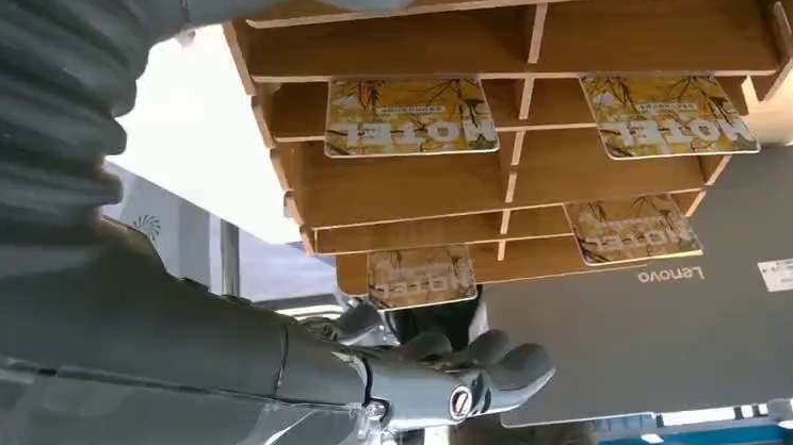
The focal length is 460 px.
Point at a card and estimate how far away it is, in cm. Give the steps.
Location: (664, 116)
Opposite edges: (594, 118), (738, 115)
Apparent span = sqrt((738 - 594)^2 + (118 - 115)^2) = 144 px
Actual span: about 5.2 cm
Depth = focal length * actual span / apparent span = 460 * 5.2 / 144 = 16.6 cm
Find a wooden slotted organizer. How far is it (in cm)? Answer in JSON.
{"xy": [538, 27], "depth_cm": 15.1}
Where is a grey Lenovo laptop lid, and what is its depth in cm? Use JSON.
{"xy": [674, 335], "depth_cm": 41.1}
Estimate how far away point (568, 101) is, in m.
0.188
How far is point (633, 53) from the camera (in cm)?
16.8
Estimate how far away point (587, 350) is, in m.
0.412
